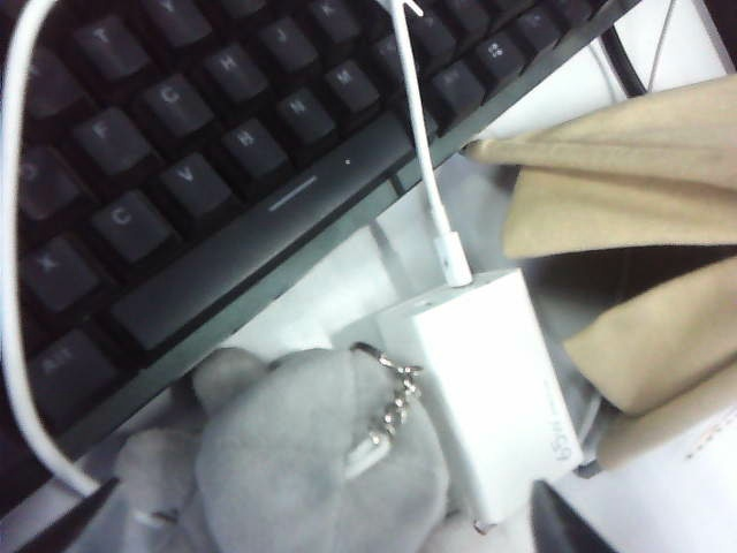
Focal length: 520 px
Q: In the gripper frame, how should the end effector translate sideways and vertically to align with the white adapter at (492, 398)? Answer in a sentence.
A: Aligning the claw with the white adapter at (492, 398) in the gripper frame takes 43 mm right and 29 mm down.
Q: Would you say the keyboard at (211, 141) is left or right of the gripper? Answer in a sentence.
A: Horizontally, the keyboard at (211, 141) is offset from the gripper to the left.
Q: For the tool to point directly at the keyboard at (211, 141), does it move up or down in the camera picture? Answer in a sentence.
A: To face the keyboard at (211, 141) head-on, the arm should shift in its camera frame up.
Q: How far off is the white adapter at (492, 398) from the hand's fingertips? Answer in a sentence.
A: The gap between the jaw tips and the white adapter at (492, 398) is about 76 mm.
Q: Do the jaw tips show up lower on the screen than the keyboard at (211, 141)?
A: Yes.
